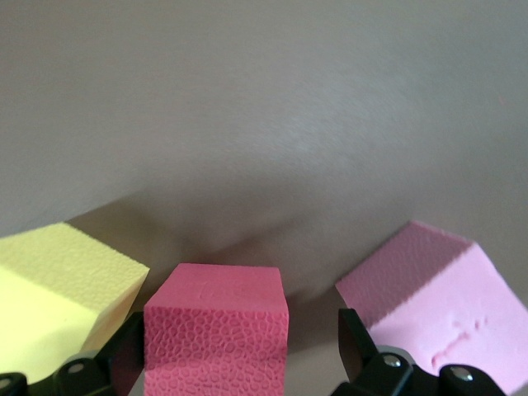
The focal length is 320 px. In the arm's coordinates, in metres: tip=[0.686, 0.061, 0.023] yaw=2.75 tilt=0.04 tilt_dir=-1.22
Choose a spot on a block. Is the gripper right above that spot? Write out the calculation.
Block: at (217, 319)
Where the gripper would land: (245, 315)
Error right in the picture ≈ -0.007 m
Error up in the picture ≈ 0.017 m
Picture right, in the arm's axes = (cos(yaw), sin(yaw)) = (cos(2.75), sin(2.75)) = (-0.924, 0.382)
Picture up, in the arm's axes = (-sin(yaw), cos(yaw)) = (-0.382, -0.924)
Move = error right · picture right + error up · picture up = -0.007 · (-0.924, 0.382) + 0.017 · (-0.382, -0.924) = (0.000, -0.018) m
Target = tip + move = (0.686, 0.061) + (0.000, -0.018) = (0.686, 0.043) m
Length of the move = √(0.000² + (-0.018)²) = 0.018 m
Lined up (within 0.02 m)? 0.018 < 0.02, so yes
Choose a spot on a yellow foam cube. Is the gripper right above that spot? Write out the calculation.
Yellow foam cube: at (68, 288)
Where the gripper would land: (245, 315)
Error right in the picture ≈ -0.075 m
Error up in the picture ≈ 0.024 m
Picture right, in the arm's axes = (cos(yaw), sin(yaw)) = (cos(2.75), sin(2.75)) = (-0.924, 0.382)
Picture up, in the arm's axes = (-sin(yaw), cos(yaw)) = (-0.382, -0.924)
Move = error right · picture right + error up · picture up = -0.075 · (-0.924, 0.382) + 0.024 · (-0.382, -0.924) = (0.060, -0.051) m
Target = tip + move = (0.686, 0.061) + (0.060, -0.051) = (0.746, 0.010) m
Length of the move = √(0.060² + (-0.051)²) = 0.079 m
Lined up (within 0.02 m)? 0.079 ≥ 0.02, so no
